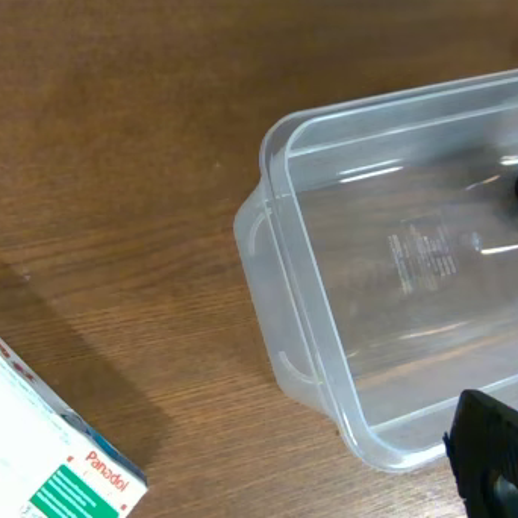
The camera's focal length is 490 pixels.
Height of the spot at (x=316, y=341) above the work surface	3.8 inches
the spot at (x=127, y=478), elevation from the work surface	1.2 inches
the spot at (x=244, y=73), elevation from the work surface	0.0 inches
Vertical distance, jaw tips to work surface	6.3 inches
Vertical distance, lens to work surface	10.2 inches
